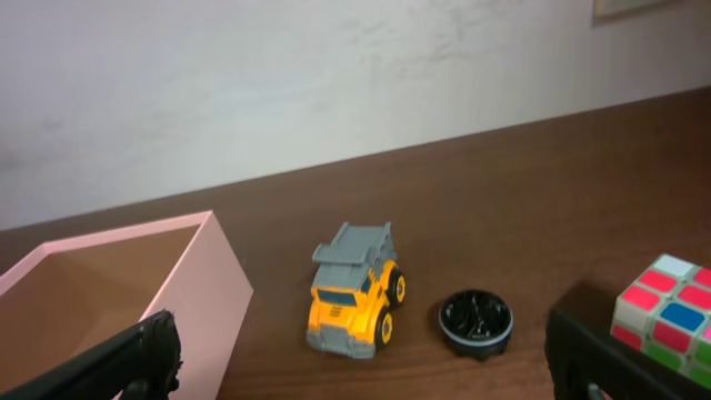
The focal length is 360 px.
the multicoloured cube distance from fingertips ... 207 mm
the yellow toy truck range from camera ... 265 mm
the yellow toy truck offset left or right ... Right: 4 mm
